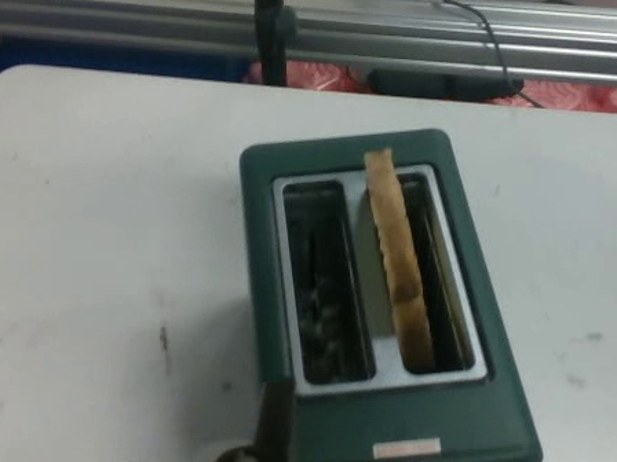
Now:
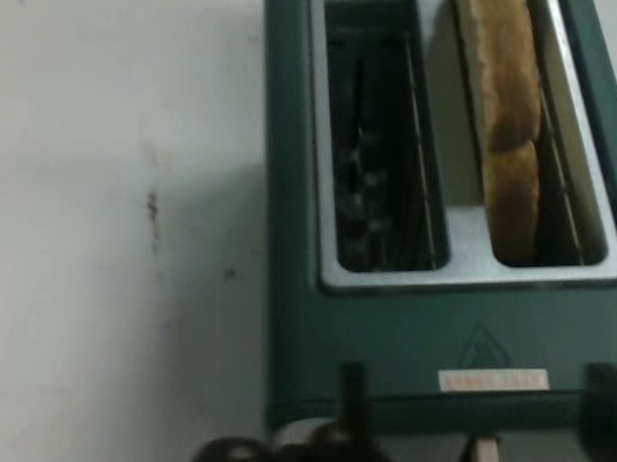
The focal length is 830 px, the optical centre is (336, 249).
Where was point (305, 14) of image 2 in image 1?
[272, 210]
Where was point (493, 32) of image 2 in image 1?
[389, 233]
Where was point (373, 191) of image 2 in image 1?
[329, 321]
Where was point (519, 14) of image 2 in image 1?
[402, 221]
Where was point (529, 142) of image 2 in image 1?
[419, 296]
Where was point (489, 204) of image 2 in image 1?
[399, 334]
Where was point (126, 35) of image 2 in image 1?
[132, 204]
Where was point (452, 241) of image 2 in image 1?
[377, 360]
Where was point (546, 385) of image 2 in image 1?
[439, 448]
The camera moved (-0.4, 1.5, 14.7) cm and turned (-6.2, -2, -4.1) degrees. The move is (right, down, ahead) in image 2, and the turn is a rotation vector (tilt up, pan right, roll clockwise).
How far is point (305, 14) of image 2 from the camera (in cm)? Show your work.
Same point in image 1: (272, 210)
Lens distortion: small
Without the rotation = (272, 210) rotated by (6.2, 2, 4.1) degrees = (307, 116)
Disparity in y = 116 - 14 = 102 px
Pixels from centre = 116 - 249 = -133 px
Depth = (focal length * move down - pixels from centre * move ahead) / disparity = (830 * 1.5 - (-133) * 14.7) / 102 = (1245 - (-1955.1)) / 102 = 3200.1 / 102 = 31.4 cm
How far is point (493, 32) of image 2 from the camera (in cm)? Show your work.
Same point in image 1: (389, 233)
Lens distortion: small
Without the rotation = (389, 233) rotated by (6.2, 2, 4.1) degrees = (423, 147)
Disparity in y = 147 - 32 = 115 px
Pixels from centre = 147 - 249 = -102 px
Depth = (focal length * move down - pixels from centre * move ahead) / disparity = (830 * 1.5 - (-102) * 14.7) / 115 = (1245 - (-1499.4)) / 115 = 2744.4 / 115 = 23.9 cm
